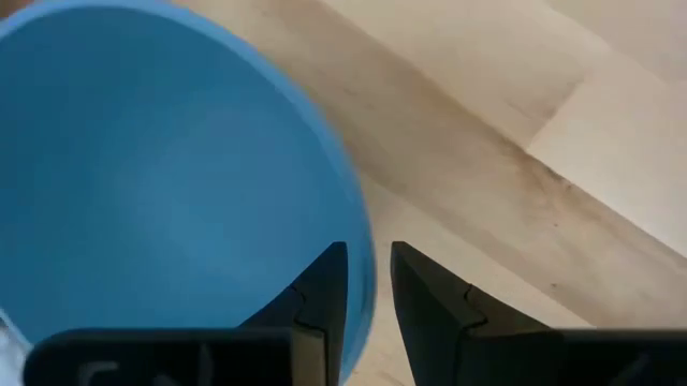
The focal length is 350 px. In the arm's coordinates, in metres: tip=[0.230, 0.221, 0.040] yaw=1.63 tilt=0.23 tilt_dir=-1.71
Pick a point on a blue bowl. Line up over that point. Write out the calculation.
Blue bowl: pixel (161, 171)
Going straight down, the gripper lands at: (391, 198)
Gap right in the picture ≈ -0.103 m
Gap up in the picture ≈ 0.012 m
Picture right, in the arm's axes = (cos(yaw), sin(yaw)) = (cos(1.63), sin(1.63)) = (-0.059, 0.998)
Picture up, in the arm's axes = (-sin(yaw), cos(yaw)) = (-0.998, -0.059)
Move = gap right · picture right + gap up · picture up = -0.103 · (-0.059, 0.998) + 0.012 · (-0.998, -0.059) = (-0.006, -0.104) m
New position = tip + move = (0.230, 0.221) + (-0.006, -0.104) = (0.224, 0.117) m
Distance to move = √((-0.006)² + (-0.104)²) = 0.104 m
Lined up to begin with (within 0.02 m)? 0.104 ≥ 0.02, so no
